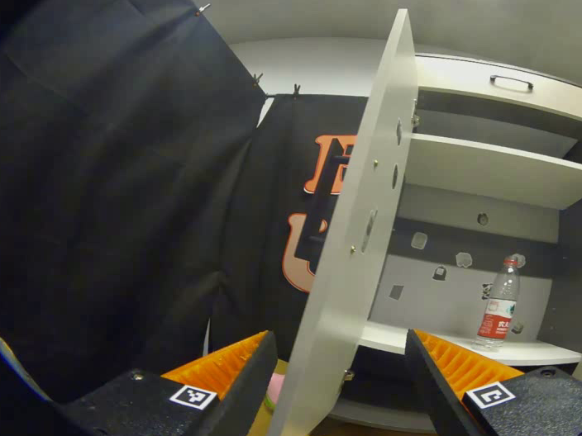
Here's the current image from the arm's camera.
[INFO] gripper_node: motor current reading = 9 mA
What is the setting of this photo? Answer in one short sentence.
It shows an open white cabinet with shelves, with black sheeting hanging beside it.

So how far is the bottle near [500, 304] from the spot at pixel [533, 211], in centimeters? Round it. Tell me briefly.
Roughly 39 centimetres.

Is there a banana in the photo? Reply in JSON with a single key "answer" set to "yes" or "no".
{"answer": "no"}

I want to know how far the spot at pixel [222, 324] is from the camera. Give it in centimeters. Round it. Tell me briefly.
I'd estimate 99 centimetres.

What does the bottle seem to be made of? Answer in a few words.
Clear plastic

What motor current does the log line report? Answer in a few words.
9 mA

